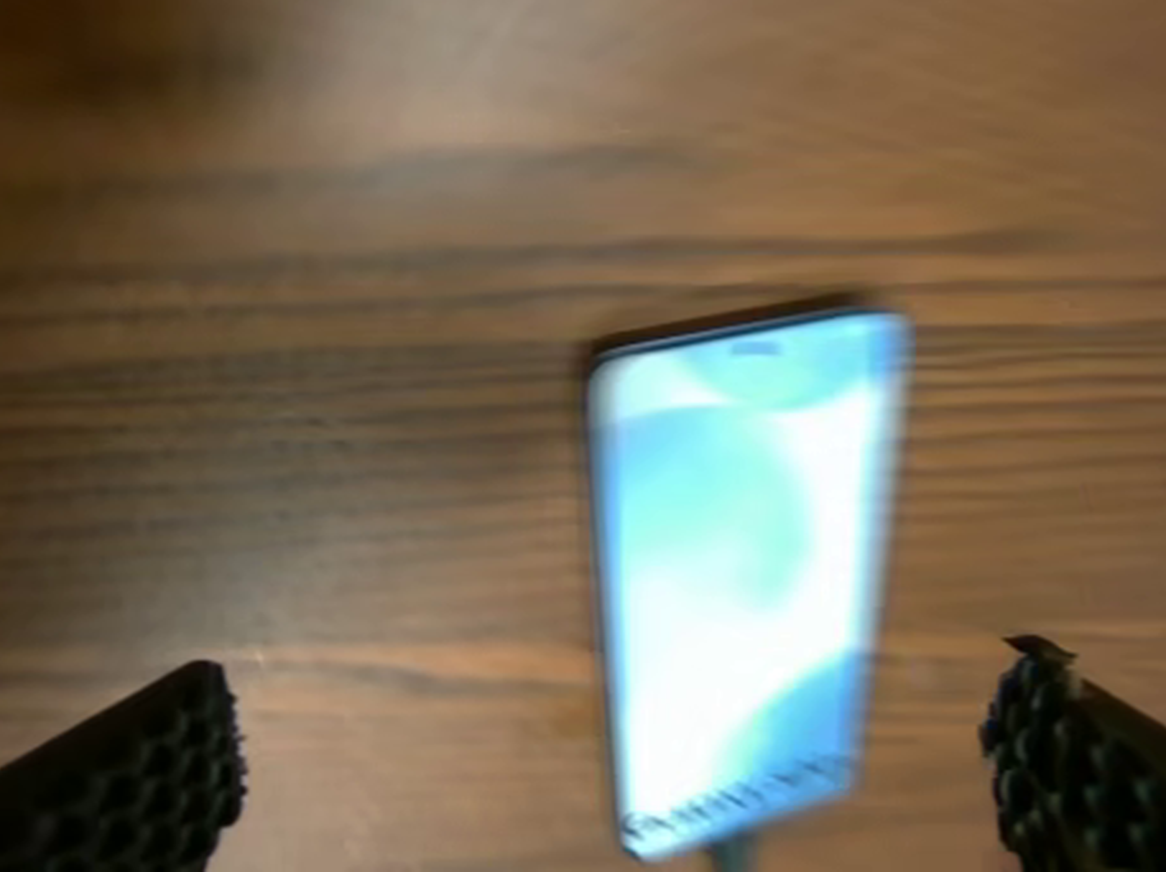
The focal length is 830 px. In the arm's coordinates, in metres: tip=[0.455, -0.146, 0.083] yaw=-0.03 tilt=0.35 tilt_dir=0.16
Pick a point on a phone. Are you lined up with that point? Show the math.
Phone: at (746, 411)
Spot straight below the gripper: (442, 423)
Offset right in the image ≈ 0.066 m
Offset up in the image ≈ -0.001 m
Image right, in the arm's axes = (cos(yaw), sin(yaw)) = (cos(-0.03), sin(-0.03)) = (1.000, -0.030)
Image up, in the arm's axes = (-sin(yaw), cos(yaw)) = (0.030, 1.000)
Move = offset right × image right + offset up × image up = 0.066 × (1.000, -0.030) + (-0.001) × (0.030, 1.000) = (0.066, -0.003) m
New position = tip + move = (0.455, -0.146) + (0.066, -0.003) = (0.521, -0.149) m
Length of the move = √(0.066² + (-0.003)²) = 0.066 m
Lined up (within 0.02 m)? 0.066 ≥ 0.02, so no
